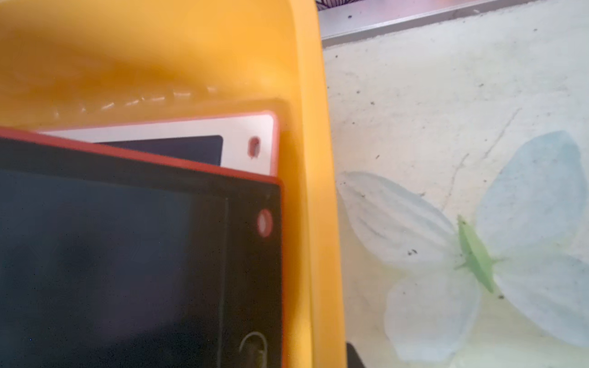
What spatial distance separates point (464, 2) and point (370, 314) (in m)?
0.166

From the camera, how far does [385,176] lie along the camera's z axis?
151 mm

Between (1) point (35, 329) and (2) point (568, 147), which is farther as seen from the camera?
(2) point (568, 147)

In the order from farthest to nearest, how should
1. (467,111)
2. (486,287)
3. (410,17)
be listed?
1. (410,17)
2. (467,111)
3. (486,287)

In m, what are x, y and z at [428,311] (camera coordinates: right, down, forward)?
(0.058, 0.051, 0.132)

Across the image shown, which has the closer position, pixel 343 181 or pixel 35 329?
pixel 35 329

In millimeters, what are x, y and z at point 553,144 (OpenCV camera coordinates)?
(116, -17, 136)

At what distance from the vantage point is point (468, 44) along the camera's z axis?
6.24 inches

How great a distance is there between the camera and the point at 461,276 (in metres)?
0.132

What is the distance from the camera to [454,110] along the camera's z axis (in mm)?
151

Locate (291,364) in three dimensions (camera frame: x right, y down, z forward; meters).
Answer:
(-0.001, 0.061, 0.111)

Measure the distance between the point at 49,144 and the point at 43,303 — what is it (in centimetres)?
4.8

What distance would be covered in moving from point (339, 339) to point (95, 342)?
0.075 metres

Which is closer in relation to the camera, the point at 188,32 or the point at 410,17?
the point at 188,32

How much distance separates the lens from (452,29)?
0.163m

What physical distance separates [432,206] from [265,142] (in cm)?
8.5

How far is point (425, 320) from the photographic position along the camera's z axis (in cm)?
13.1

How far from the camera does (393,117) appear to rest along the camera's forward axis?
0.518 ft

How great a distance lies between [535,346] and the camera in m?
0.120

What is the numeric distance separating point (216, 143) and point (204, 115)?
29 mm

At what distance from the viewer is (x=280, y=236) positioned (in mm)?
130

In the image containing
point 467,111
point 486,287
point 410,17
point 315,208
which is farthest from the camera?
point 410,17

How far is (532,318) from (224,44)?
0.180m
